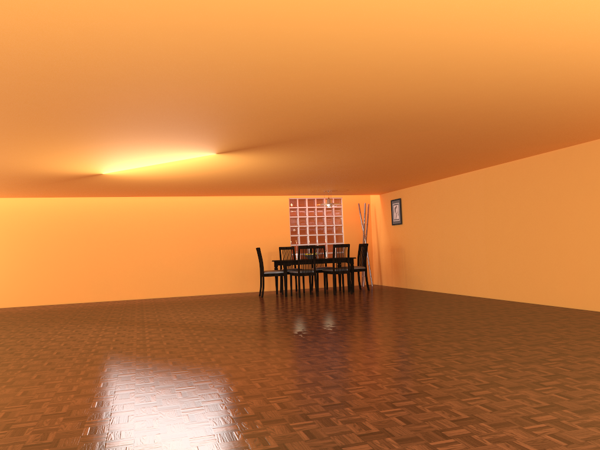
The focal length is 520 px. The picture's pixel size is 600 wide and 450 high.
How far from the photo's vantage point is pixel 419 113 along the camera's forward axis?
3889 mm

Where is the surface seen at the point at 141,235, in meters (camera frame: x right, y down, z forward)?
(-2.72, 0.17, 9.02)

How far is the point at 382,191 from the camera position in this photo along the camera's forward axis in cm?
929

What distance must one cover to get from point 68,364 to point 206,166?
9.14 feet

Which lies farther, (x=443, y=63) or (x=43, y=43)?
(x=443, y=63)

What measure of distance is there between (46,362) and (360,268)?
5.81 metres

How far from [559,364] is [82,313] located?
5.96 metres

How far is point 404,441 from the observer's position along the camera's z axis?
197 centimetres

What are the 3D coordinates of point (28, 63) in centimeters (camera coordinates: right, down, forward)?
(-135, -80, 260)

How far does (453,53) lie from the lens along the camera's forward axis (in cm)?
270

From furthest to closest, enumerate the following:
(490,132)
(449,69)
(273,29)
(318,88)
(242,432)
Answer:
(490,132)
(318,88)
(449,69)
(273,29)
(242,432)

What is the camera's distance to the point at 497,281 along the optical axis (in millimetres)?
6717

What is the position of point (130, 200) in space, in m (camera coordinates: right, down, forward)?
(-2.92, -0.43, 8.99)

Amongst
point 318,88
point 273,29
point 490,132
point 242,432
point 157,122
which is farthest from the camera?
point 490,132

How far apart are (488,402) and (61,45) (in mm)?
2555

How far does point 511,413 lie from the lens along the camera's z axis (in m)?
2.24

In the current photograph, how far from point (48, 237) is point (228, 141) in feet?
17.6

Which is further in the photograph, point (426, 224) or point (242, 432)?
point (426, 224)

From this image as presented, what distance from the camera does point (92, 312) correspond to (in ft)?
23.4

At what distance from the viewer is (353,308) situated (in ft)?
20.9

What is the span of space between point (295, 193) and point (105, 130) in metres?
5.18

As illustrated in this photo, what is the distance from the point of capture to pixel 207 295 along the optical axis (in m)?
9.25

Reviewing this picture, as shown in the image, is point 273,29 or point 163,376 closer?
point 273,29
